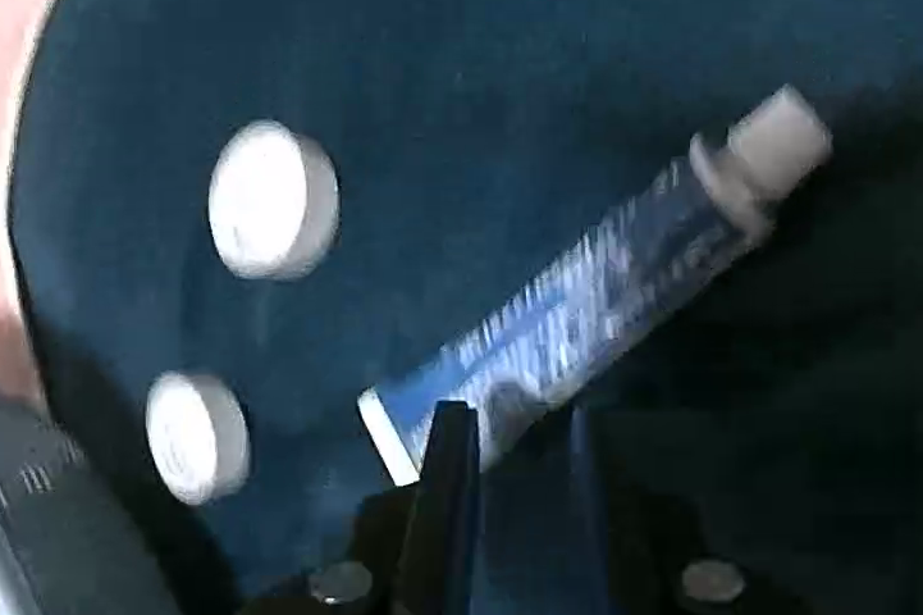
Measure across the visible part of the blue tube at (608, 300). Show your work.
True size ≈ 2.1 cm
Edges: (568, 248), (640, 341)
Size in pixels = √((640 - 568)² + (341 - 248)²) = 118 px
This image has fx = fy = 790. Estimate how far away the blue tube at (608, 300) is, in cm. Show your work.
Depth = focal length · true size / size in pixels = 790 · 2.1 / 118 = 14.1 cm
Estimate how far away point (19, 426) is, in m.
0.198
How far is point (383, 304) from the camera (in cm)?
16.4
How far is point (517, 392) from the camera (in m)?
0.144
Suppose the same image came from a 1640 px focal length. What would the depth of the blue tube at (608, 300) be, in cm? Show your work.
Depth = focal length · true size / size in pixels = 1640 · 2.1 / 118 = 29.2 cm
